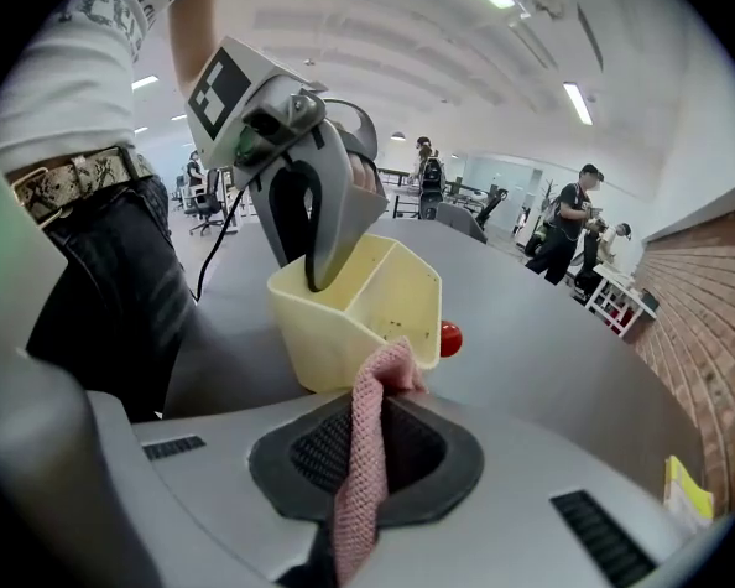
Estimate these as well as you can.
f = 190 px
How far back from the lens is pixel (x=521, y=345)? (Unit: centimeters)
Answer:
20.9 cm
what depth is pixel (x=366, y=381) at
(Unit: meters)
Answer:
0.086 m
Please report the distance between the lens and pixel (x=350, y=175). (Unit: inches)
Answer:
3.7 in
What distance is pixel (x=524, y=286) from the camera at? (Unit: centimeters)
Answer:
36.5 cm
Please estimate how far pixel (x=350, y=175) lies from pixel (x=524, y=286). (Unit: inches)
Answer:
18.7 in
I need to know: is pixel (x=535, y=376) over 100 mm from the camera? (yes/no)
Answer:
Yes
